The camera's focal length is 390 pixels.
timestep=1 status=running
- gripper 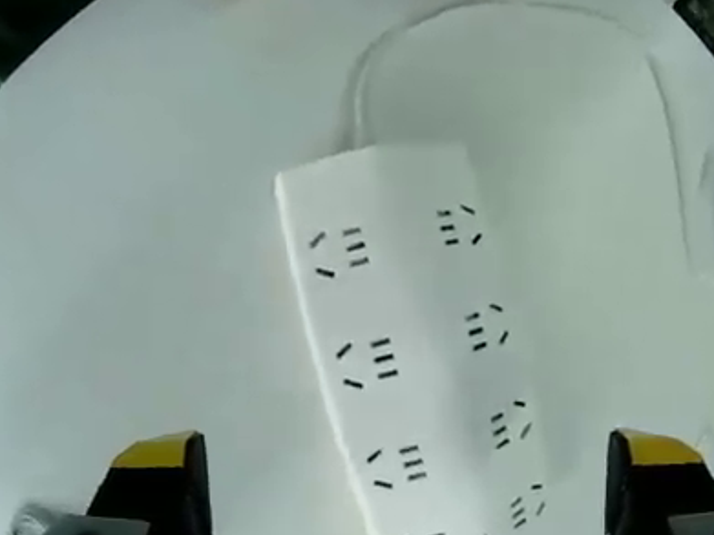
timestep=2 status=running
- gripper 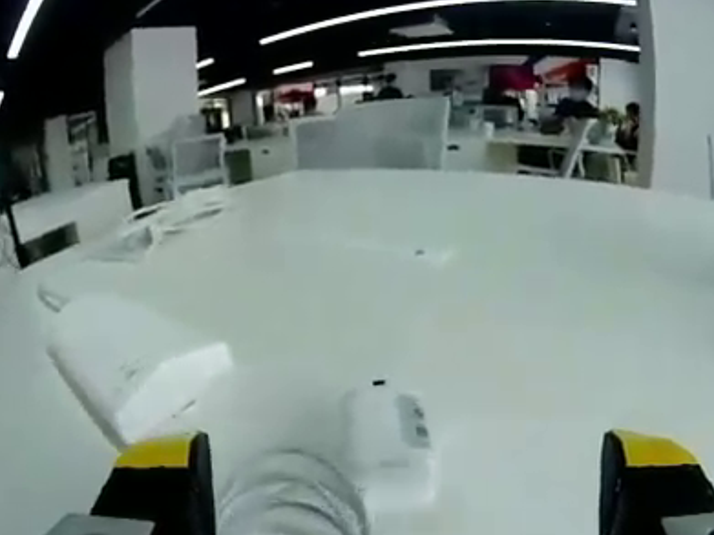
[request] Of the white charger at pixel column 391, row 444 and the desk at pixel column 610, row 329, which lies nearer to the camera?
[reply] The white charger.
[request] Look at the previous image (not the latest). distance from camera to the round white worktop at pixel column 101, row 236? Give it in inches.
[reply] 6.7 inches.
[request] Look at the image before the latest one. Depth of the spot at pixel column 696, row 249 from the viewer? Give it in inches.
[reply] 8.4 inches.
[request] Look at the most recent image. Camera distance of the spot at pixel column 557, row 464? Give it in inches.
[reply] 5.5 inches.
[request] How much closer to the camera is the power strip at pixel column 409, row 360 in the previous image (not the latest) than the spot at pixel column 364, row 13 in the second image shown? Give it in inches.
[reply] 148.3 inches.
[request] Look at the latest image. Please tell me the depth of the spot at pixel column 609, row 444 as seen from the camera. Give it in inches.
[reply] 3.2 inches.
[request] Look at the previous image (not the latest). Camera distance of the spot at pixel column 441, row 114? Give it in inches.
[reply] 8.0 inches.
